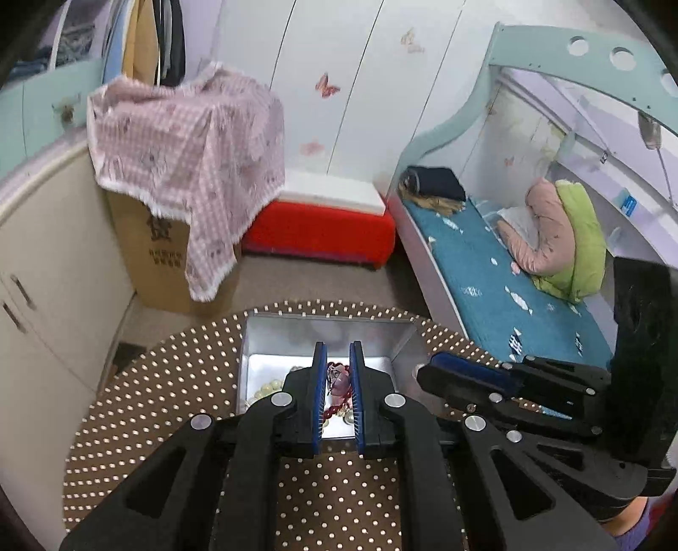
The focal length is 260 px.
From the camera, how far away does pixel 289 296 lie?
1251 millimetres

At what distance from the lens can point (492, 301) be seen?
88.0 cm

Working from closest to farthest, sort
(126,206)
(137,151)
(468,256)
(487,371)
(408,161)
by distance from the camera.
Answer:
(487,371)
(137,151)
(126,206)
(468,256)
(408,161)

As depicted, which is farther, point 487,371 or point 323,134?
point 323,134

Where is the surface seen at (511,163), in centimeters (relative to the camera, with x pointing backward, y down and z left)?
(-136.3, -81.6, -116.4)

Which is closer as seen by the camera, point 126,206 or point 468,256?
point 126,206

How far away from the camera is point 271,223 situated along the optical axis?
1.197 meters

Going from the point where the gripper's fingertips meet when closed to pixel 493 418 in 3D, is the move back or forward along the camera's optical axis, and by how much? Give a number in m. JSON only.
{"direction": "back", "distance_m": 0.035}

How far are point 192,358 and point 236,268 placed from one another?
42.40 inches

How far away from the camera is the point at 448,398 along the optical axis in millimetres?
120

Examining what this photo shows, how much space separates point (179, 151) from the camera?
20.01 inches

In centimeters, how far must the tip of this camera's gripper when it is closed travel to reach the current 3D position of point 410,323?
11.0

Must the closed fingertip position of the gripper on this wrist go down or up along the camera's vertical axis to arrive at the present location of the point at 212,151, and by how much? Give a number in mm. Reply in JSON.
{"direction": "up", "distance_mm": 366}

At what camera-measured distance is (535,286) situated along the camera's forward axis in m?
1.073

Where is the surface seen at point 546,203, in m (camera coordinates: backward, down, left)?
(-1.031, -0.432, -1.103)

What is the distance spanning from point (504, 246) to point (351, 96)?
1166 mm

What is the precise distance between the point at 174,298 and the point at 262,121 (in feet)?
2.638

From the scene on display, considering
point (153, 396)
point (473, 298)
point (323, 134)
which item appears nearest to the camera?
point (153, 396)

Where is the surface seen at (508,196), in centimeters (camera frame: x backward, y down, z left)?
(-154.6, -63.7, -122.2)

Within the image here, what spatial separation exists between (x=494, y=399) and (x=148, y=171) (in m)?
0.837

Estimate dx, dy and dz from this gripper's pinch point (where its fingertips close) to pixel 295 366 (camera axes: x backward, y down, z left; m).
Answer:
(-0.102, 0.042, 0.041)

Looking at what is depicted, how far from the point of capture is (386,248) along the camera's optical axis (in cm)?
137.9

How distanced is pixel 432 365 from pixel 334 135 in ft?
4.594

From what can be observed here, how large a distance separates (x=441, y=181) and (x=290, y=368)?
1319mm

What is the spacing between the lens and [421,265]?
1095 mm

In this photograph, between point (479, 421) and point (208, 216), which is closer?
point (479, 421)

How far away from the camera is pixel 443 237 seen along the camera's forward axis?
111.6cm
